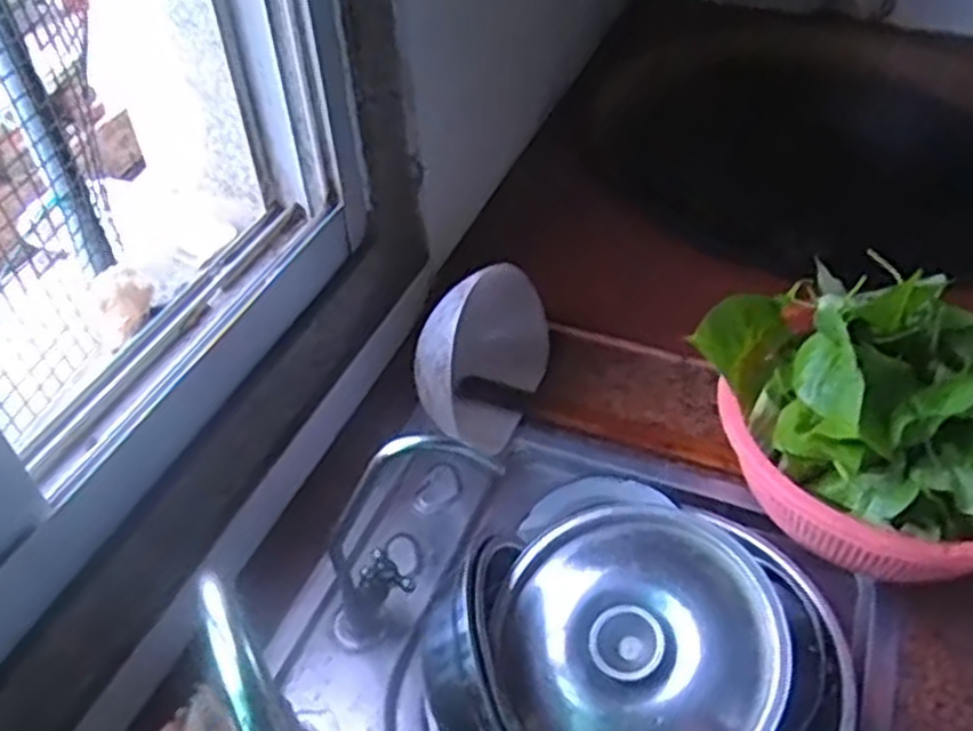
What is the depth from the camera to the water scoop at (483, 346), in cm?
75.7
